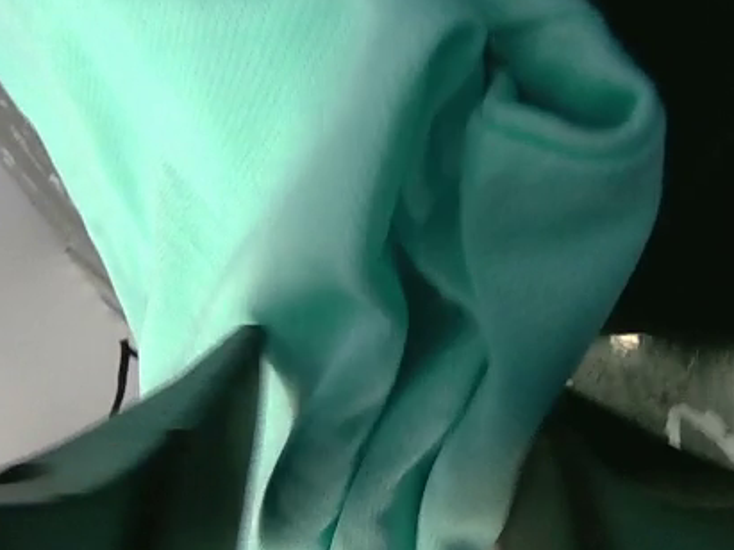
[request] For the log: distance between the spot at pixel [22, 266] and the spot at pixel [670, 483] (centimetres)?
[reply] 82.2 centimetres
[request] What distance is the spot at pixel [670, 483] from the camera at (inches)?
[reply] 2.7 inches
